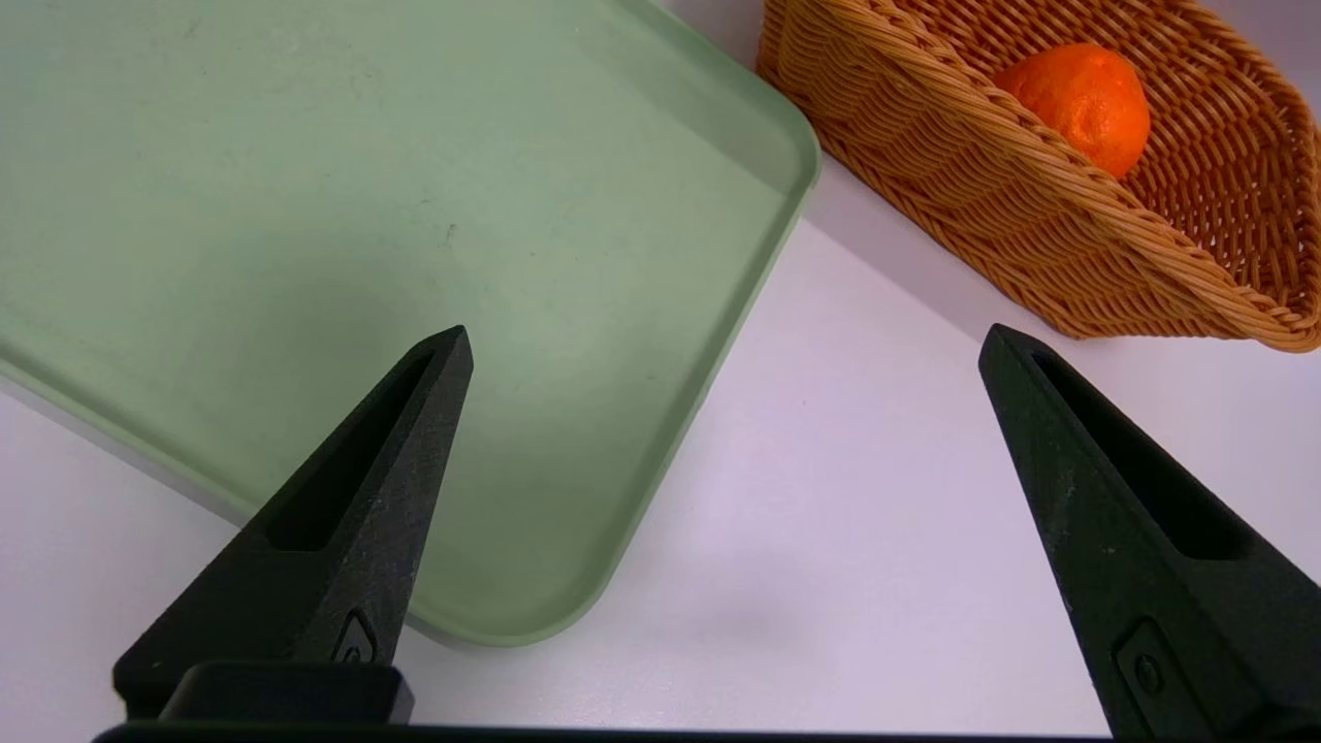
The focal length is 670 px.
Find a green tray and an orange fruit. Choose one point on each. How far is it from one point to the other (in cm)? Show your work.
Green tray: pixel (318, 179), depth: about 23.0 cm
Orange fruit: pixel (1075, 84), depth: about 28.3 cm
Difference across the image: about 30.1 cm
Depth difference = 28.3 - 23.0 = 5.3 cm
Straight-line distance = sqrt(difference across the image^2 + depth difference^2) = sqrt(30.1^2 + 5.3^2) = 30.6 cm
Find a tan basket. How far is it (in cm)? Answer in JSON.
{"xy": [1181, 254], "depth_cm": 25.2}
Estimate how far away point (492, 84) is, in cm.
27.1
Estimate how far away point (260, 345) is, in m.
0.20
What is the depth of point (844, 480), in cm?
26.6
